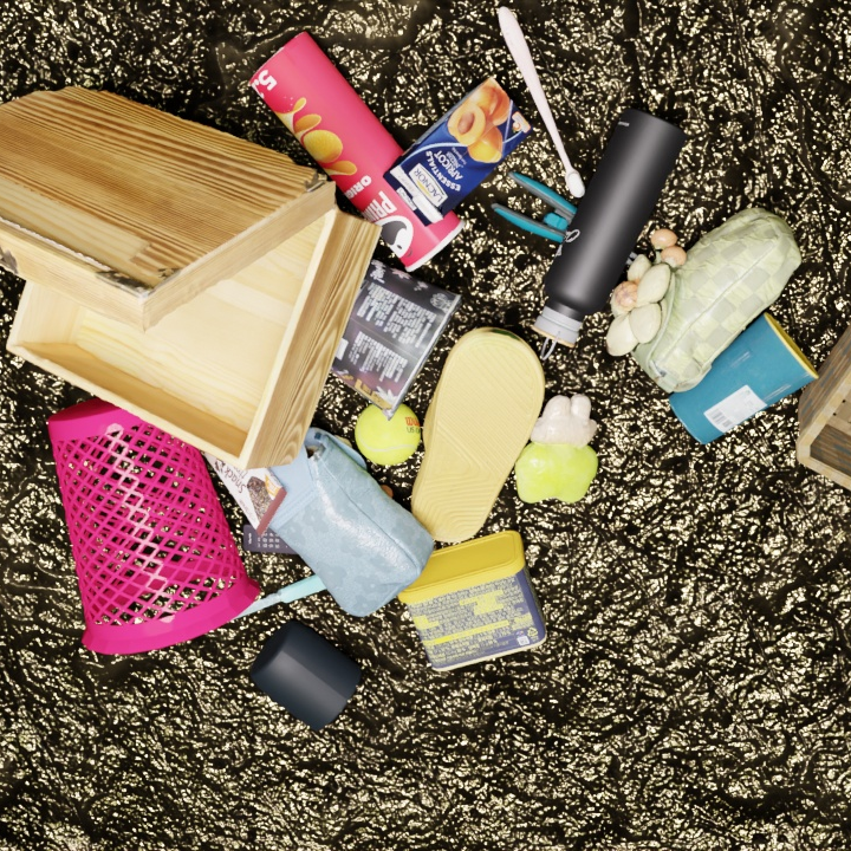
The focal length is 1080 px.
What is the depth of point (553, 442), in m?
1.05
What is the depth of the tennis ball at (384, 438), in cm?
108.0
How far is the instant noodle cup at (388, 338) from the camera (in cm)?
101.0
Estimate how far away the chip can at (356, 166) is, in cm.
98.2
